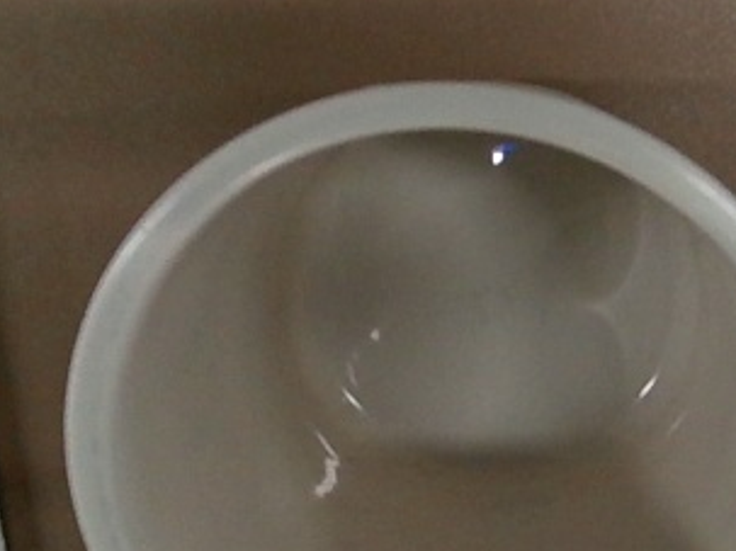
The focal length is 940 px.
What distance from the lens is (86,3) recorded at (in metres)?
0.198

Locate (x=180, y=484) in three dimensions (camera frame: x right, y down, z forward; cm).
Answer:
(-2.8, 3.2, 14.7)

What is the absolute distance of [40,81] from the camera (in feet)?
0.669

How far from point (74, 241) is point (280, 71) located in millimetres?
59

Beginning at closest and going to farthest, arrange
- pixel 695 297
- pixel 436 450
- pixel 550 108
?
pixel 550 108, pixel 695 297, pixel 436 450

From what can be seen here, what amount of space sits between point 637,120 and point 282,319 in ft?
0.275

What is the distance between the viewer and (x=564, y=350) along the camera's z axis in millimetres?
197

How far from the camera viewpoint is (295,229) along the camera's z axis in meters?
0.201

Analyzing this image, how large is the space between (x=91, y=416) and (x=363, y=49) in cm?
9.6

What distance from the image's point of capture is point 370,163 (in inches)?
7.68

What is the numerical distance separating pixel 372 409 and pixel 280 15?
0.276 feet

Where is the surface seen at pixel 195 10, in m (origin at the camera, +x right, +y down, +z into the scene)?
(-0.033, -0.052, 0.194)

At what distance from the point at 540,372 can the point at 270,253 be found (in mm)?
62

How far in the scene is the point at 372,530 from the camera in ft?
0.607

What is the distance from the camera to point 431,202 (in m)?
0.195

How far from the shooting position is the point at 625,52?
0.180m

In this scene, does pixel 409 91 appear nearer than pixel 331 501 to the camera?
Yes

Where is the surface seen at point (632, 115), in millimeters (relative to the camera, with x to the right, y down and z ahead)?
(52, -32, 182)

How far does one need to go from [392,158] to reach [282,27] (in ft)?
0.108

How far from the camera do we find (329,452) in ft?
0.663

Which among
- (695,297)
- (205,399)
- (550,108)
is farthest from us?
(695,297)

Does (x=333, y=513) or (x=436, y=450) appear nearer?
(x=333, y=513)

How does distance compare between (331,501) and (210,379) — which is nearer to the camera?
(210,379)
